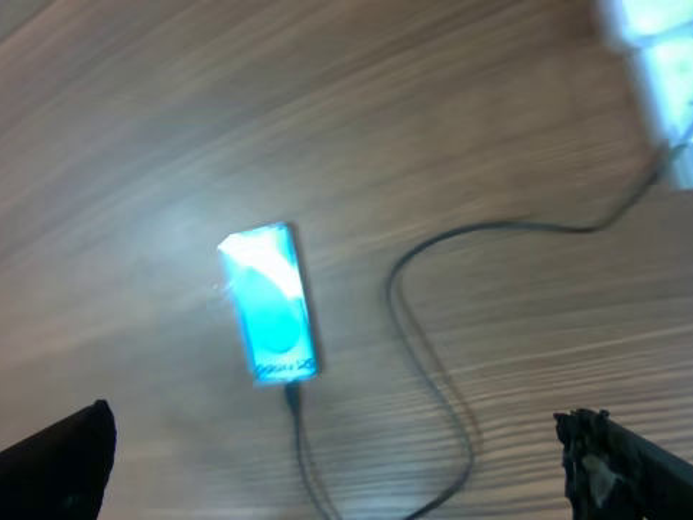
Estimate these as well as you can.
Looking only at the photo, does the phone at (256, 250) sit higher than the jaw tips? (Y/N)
Y
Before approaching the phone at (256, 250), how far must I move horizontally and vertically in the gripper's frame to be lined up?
left by 8.3 centimetres; down by 10.9 centimetres
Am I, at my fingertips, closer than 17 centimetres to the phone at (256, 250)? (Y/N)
N
